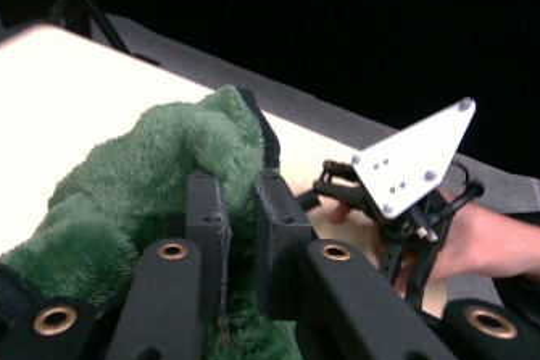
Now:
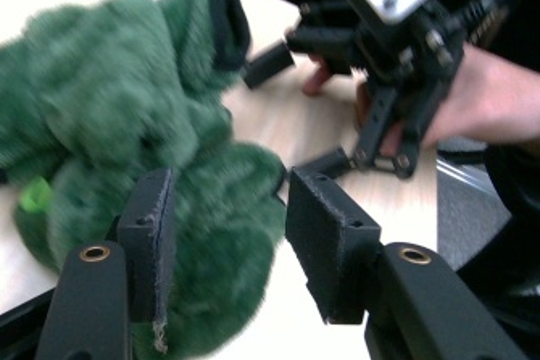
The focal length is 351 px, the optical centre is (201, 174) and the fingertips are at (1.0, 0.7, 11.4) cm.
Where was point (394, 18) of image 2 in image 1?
[391, 216]
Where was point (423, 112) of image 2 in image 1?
[422, 269]
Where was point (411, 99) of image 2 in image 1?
[412, 261]
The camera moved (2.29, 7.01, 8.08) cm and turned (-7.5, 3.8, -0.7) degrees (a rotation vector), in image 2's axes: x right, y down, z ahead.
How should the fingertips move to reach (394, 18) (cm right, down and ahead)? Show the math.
Match in image 1: (391, 216)
Lens distortion: small
Without the rotation = (391, 216) rotated by (7.5, -3.8, 0.7) degrees = (360, 171)
Parallax in y = 171 - 18 = 153 px
Pixels from centre = 171 - 174 = -3 px
Depth = (focal length * move down - pixels from centre * move ahead) / parallax = (351 * 7.01 - (-3) * 8.08) / 153 = (2460.51 - (-24.24)) / 153 = 2484.75 / 153 = 16.2 cm
Right of the camera = (x - centre x) * depth / focal length = (394 - 201) * 16.2 / 351 = 8.9 cm
Down from the camera = (y - centre y) * depth / focal length = (18 - 174) * 16.2 / 351 = -7.2 cm
From the fingertips = (right, down, depth) - fingertips = (8.9, -7.2, 16.2) - (1.0, 0.7, 11.4) = (7.9, -7.9, 4.8) cm
Between the fingers? no
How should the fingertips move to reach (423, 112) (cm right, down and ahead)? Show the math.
Match in image 1: (422, 269)
Lens distortion: small
Without the rotation = (422, 269) rotated by (7.5, -3.8, 0.7) degrees = (385, 221)
Parallax in y = 221 - 112 = 109 px
Pixels from centre = 221 - 174 = 47 px
Depth = (focal length * move down - pixels from centre * move ahead) / parallax = (351 * 7.01 - 47 * 8.08) / 109 = (2460.51 - 379.76) / 109 = 2080.75 / 109 = 19.1 cm
Right of the camera = (x - centre x) * depth / focal length = (423 - 201) * 19.1 / 351 = 12.1 cm
Down from the camera = (y - centre y) * depth / focal length = (112 - 174) * 19.1 / 351 = -3.4 cm
From the fingertips = (right, down, depth) - fingertips = (12.1, -3.4, 19.1) - (1.0, 0.7, 11.4) = (11.1, -4.1, 7.7) cm
Between the fingers? no
